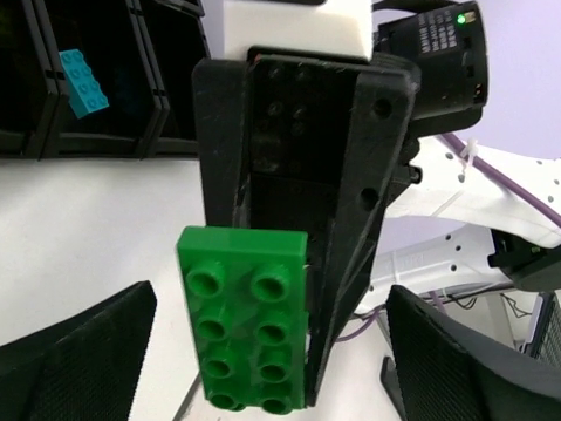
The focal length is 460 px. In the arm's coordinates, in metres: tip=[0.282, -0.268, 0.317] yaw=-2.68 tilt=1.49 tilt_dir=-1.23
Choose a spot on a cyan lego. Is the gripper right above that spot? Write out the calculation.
Cyan lego: at (81, 81)
Where the gripper would land: left of the picture
Gap right in the picture: about 0.032 m
Gap up in the picture: about 0.310 m
Picture right, in the arm's axes = (cos(yaw), sin(yaw)) = (cos(-2.68), sin(-2.68)) = (-0.895, -0.445)
Picture up, in the arm's axes = (-sin(yaw), cos(yaw)) = (0.445, -0.895)
Move = gap right * picture right + gap up * picture up = 0.032 * (-0.895, -0.445) + 0.310 * (0.445, -0.895) = (0.109, -0.292) m
Target = tip + move = (0.282, -0.268) + (0.109, -0.292) = (0.391, -0.560) m
Length of the move = sqrt(0.109^2 + (-0.292)^2) = 0.312 m
Lined up (within 0.02 m)? 0.312 >= 0.02, so no
